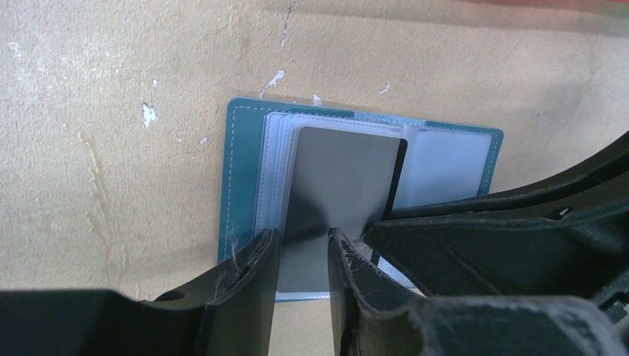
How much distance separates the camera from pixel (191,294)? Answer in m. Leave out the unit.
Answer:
0.071
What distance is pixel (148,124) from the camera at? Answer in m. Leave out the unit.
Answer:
0.126
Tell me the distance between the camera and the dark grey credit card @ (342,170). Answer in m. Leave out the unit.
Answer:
0.161
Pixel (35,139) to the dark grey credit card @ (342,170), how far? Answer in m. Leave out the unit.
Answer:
0.124
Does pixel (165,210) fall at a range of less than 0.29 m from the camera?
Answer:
Yep
